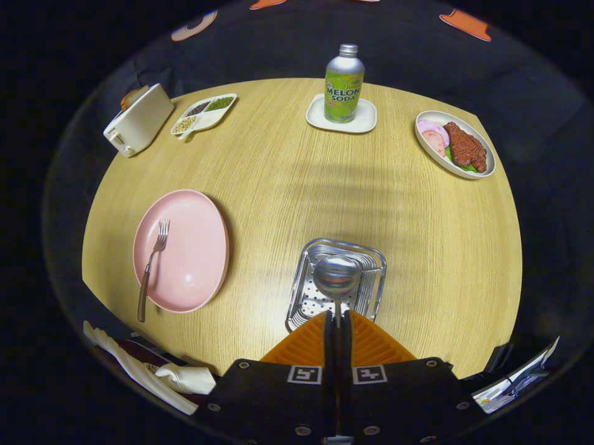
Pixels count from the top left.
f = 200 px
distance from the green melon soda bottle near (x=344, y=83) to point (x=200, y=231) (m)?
0.337 meters
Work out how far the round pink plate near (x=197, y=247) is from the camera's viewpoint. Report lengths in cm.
28.3 centimeters
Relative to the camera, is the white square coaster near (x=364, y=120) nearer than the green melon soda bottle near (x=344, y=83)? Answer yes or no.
no
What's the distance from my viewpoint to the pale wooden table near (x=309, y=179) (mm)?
307 millimeters
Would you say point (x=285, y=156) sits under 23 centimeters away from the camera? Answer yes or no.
no
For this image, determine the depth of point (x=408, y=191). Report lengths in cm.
27.9 centimeters
